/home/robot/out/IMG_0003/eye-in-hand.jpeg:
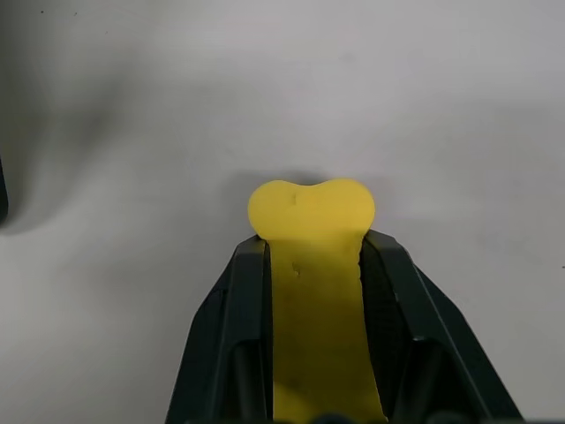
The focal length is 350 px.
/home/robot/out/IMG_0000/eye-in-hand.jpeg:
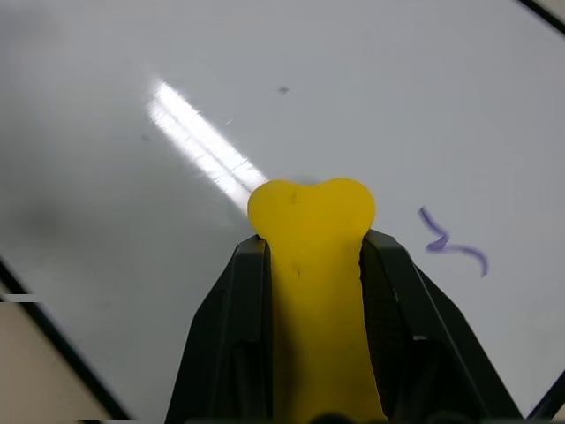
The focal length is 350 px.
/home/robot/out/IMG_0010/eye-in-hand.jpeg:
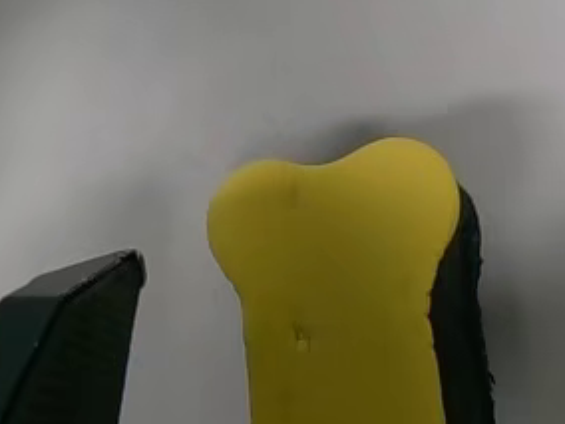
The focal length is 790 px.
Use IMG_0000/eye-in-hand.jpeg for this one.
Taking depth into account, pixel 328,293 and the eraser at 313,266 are 0.008 m apart.
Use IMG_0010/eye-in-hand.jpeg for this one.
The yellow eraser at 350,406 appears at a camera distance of 0.094 m.
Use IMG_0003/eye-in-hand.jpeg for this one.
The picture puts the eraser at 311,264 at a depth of 0.088 m.
